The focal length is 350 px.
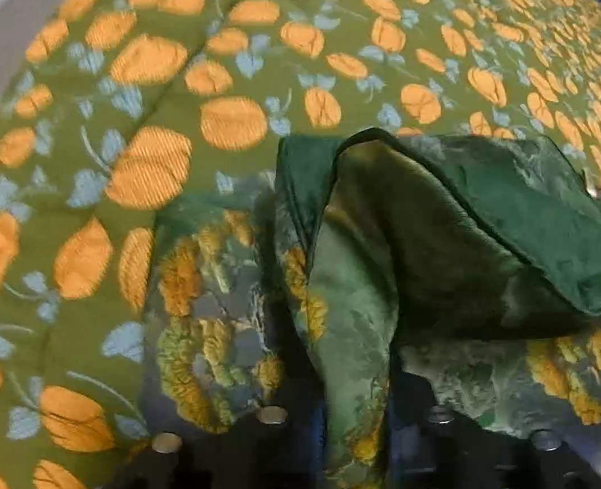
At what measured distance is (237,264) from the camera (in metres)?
0.160

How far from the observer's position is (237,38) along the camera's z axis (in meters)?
0.208

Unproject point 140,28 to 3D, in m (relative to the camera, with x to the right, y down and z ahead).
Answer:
(-0.118, -0.150, 0.192)

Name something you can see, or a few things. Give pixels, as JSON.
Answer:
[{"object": "green patterned cloth", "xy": [496, 247]}]

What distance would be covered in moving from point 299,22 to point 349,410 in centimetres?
25.4

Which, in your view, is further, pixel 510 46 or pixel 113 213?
pixel 510 46

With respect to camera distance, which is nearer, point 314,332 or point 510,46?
point 314,332

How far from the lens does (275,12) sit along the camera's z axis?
22.3 centimetres

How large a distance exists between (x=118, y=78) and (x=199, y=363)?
174 mm

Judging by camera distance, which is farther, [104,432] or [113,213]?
[113,213]

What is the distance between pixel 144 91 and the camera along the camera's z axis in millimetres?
184

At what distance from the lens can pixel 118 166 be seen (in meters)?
0.167

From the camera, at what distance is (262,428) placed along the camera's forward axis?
0.073m

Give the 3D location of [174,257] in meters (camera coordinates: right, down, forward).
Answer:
(-0.060, 0.006, 0.156)

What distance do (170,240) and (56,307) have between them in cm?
6.9

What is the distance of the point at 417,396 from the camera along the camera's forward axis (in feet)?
0.269

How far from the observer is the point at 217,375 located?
143 millimetres

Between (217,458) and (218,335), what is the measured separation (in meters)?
0.088
